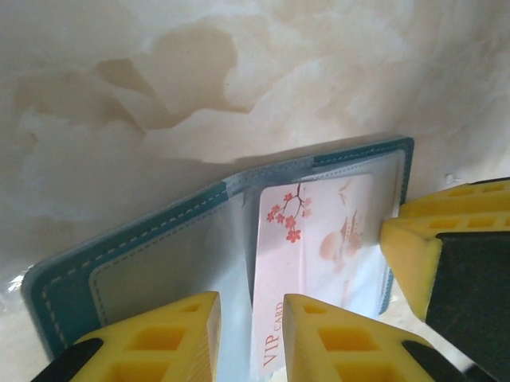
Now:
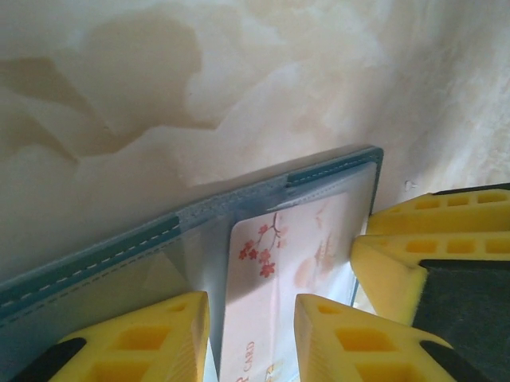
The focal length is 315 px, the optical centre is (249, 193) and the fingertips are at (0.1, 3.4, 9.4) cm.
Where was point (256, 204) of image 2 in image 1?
[283, 178]
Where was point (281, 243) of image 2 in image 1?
[306, 213]
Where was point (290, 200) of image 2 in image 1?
[313, 174]
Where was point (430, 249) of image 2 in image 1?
[451, 225]
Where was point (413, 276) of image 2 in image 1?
[429, 248]
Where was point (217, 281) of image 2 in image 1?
[249, 242]
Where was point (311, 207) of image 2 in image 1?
[334, 183]
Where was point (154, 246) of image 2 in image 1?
[197, 215]
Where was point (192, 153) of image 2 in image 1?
[230, 131]
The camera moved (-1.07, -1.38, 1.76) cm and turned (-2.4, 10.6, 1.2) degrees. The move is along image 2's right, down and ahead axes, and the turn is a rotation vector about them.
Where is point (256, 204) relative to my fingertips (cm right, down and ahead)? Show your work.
Same point in image 1: (283, 178)
Lens distortion: small
With the camera's turn undone = (283, 178) rotated by (2.4, -10.6, -1.2) degrees = (224, 165)
Disparity in y = 165 - 204 = -39 px
Pixels from centre = 165 - 193 = -28 px
Depth = (focal length · move down - pixels from centre · move ahead) / disparity = (315 · (-1.38) - (-28) · 1.76) / (-39) = (-434.7 - (-49.28)) / (-39) = -385.42 / (-39) = 9.9 cm
Right of the camera = (x - centre x) · depth / focal length = (256 - 249) · 9.9 / 315 = 0.2 cm
Down from the camera = (y - centre y) · depth / focal length = (204 - 193) · 9.9 / 315 = 0.3 cm
From the fingertips = (right, down, depth) - fingertips = (0.2, 0.3, 9.9) - (0.1, 3.4, 9.4) = (0.1, -3.1, 0.5) cm
Between the fingers? no
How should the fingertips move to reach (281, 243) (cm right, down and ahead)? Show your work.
Same point in image 1: (306, 213)
Lens distortion: small
With the camera's turn undone = (306, 213) rotated by (2.4, -10.6, -1.2) degrees = (247, 199)
Disparity in y = 199 - 243 = -44 px
Pixels from centre = 199 - 193 = 6 px
Depth = (focal length · move down - pixels from centre · move ahead) / disparity = (315 · (-1.38) - 6 · 1.76) / (-44) = (-434.7 - 10.56) / (-44) = -445.26 / (-44) = 10.1 cm
Right of the camera = (x - centre x) · depth / focal length = (281 - 249) · 10.1 / 315 = 1.0 cm
Down from the camera = (y - centre y) · depth / focal length = (243 - 193) · 10.1 / 315 = 1.6 cm
From the fingertips = (right, down, depth) - fingertips = (1.0, 1.6, 10.1) - (0.1, 3.4, 9.4) = (0.9, -1.8, 0.7) cm
Between the fingers? maybe
